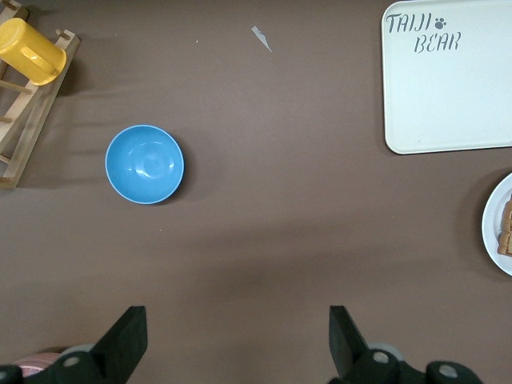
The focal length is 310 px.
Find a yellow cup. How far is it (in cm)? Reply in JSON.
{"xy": [27, 51], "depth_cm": 44.8}
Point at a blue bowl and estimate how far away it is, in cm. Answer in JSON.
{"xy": [145, 164], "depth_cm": 56.2}
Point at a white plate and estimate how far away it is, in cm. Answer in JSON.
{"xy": [488, 220], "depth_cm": 55.6}
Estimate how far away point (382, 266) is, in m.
0.590
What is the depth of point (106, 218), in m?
0.585
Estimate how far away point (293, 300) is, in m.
0.597
